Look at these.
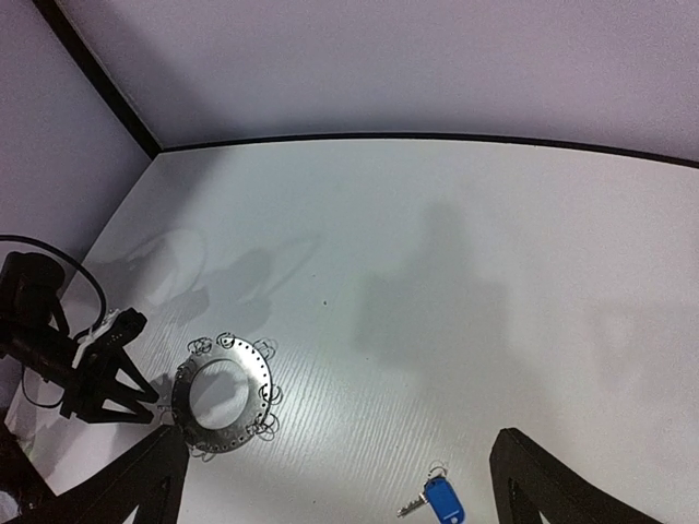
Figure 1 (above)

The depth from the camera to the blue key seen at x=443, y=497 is 27 centimetres.
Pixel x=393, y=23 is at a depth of 42 centimetres.
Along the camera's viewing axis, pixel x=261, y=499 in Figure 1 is 31 centimetres out.
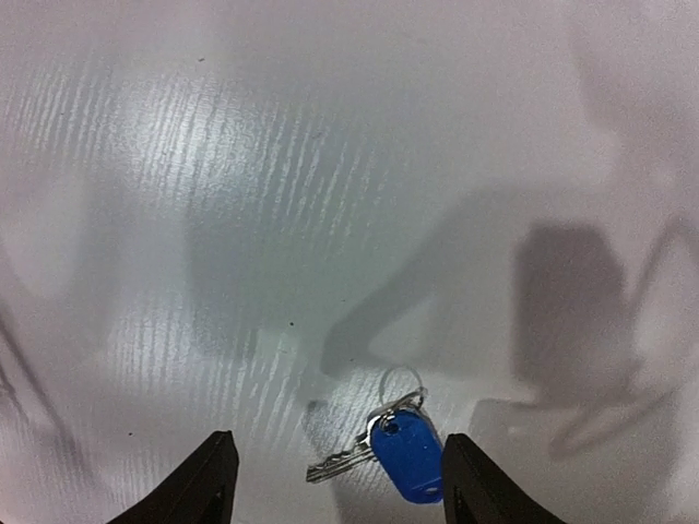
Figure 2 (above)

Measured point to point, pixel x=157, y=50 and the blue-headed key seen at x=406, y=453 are 17 centimetres apart.
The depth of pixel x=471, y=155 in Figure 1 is 49 centimetres.
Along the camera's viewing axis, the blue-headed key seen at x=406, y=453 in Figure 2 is 12 centimetres out.
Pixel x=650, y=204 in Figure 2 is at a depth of 10 centimetres.
